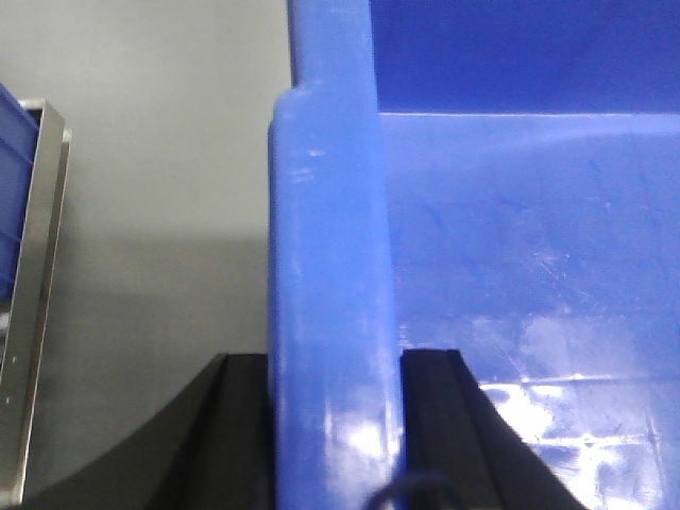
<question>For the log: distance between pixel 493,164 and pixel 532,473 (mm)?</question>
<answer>246 mm</answer>
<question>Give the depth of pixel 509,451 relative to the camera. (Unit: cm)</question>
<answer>7.6 cm</answer>
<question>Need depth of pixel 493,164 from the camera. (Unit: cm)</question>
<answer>29.7 cm</answer>
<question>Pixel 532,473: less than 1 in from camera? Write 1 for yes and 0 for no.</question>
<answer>0</answer>
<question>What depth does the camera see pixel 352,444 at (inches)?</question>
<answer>3.1 in</answer>
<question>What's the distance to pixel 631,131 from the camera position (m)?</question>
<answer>0.310 m</answer>
